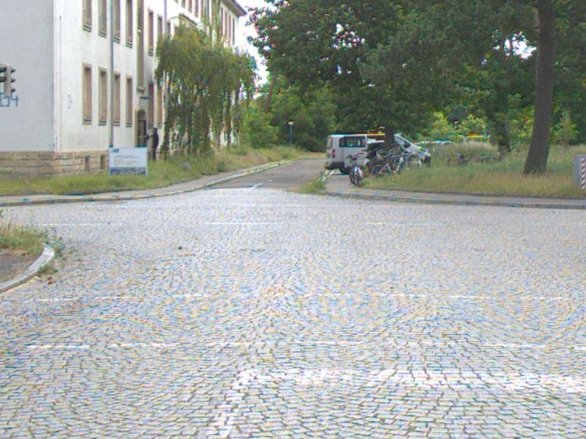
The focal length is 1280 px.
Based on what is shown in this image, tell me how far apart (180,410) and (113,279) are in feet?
23.6

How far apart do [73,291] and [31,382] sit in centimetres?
517

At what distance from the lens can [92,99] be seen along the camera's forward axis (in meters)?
51.0

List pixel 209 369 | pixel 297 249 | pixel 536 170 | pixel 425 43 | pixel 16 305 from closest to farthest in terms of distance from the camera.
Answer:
pixel 209 369
pixel 16 305
pixel 297 249
pixel 425 43
pixel 536 170

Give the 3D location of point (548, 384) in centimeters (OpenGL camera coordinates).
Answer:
(161, -99, -804)

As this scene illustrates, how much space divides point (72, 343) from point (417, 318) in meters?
2.87

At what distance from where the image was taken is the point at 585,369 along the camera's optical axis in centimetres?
861

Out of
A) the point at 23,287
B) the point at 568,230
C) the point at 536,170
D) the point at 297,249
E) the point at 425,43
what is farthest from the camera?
the point at 536,170

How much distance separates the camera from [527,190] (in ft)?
111

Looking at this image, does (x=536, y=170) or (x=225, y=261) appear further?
(x=536, y=170)

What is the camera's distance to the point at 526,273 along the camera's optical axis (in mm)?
14600

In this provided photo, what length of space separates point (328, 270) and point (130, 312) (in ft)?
12.4

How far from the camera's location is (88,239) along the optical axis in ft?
66.1

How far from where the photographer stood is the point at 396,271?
1475 cm

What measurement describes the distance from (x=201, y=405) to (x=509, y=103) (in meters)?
69.7

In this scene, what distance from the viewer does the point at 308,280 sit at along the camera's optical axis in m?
13.7

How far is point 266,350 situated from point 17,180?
29.0m

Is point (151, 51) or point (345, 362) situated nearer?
point (345, 362)

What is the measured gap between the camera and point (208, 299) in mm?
12380

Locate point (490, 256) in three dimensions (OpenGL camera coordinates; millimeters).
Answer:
(2598, -467, -16681)

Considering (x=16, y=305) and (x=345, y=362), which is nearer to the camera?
(x=345, y=362)

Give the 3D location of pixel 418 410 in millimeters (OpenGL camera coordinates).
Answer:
(705, -1020, -7184)

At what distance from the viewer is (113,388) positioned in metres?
8.14
